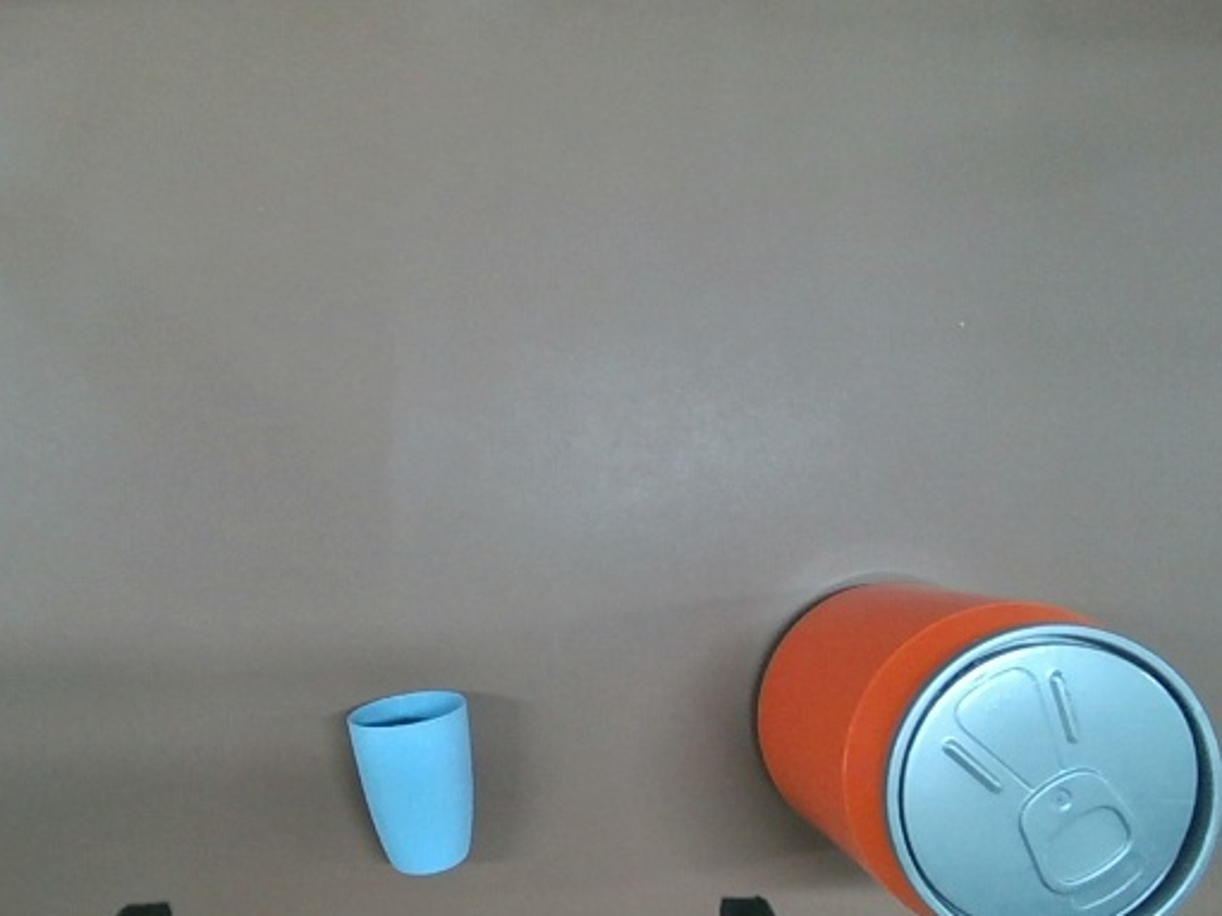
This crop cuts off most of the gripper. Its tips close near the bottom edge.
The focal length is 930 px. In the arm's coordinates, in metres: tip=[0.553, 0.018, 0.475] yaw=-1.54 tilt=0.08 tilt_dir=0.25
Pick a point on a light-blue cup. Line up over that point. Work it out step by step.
Light-blue cup: at (412, 742)
Going straight down, the gripper lands at: (501, 636)
Offset right in the picture ≈ -0.056 m
Offset up in the picture ≈ -0.058 m
Picture right, in the arm's axes = (cos(yaw), sin(yaw)) = (cos(-1.54), sin(-1.54)) = (0.031, -1.000)
Picture up, in the arm's axes = (-sin(yaw), cos(yaw)) = (1.000, 0.031)
Move = offset right × picture right + offset up × picture up = -0.056 × (0.031, -1.000) + (-0.058) × (1.000, 0.031) = (-0.060, 0.054) m
Target = tip + move = (0.553, 0.018) + (-0.060, 0.054) = (0.493, 0.072) m
Length of the move = √((-0.060)² + 0.054²) = 0.081 m
Lined up before moving (within 0.02 m)? 0.081 ≥ 0.02, so no
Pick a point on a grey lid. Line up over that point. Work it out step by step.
Grey lid: at (1055, 771)
Going straight down, the gripper lands at: (501, 636)
Offset right in the picture ≈ 0.272 m
Offset up in the picture ≈ -0.050 m
Picture right, in the arm's axes = (cos(yaw), sin(yaw)) = (cos(-1.54), sin(-1.54)) = (0.031, -1.000)
Picture up, in the arm's axes = (-sin(yaw), cos(yaw)) = (1.000, 0.031)
Move = offset right × picture right + offset up × picture up = 0.272 × (0.031, -1.000) + (-0.050) × (1.000, 0.031) = (-0.042, -0.274) m
Target = tip + move = (0.553, 0.018) + (-0.042, -0.274) = (0.511, -0.256) m
Length of the move = √((-0.042)² + (-0.274)²) = 0.277 m
Lined up before moving (within 0.02 m)? 0.277 ≥ 0.02, so no
